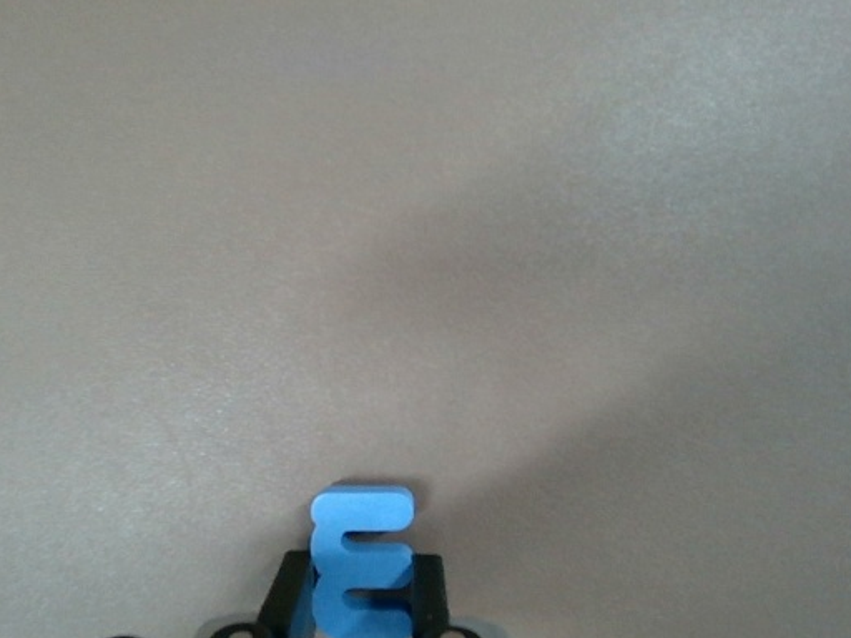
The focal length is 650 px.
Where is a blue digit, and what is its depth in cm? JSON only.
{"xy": [351, 565], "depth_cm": 14.9}
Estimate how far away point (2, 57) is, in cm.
16.5
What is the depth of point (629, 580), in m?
0.16
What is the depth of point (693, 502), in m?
0.16
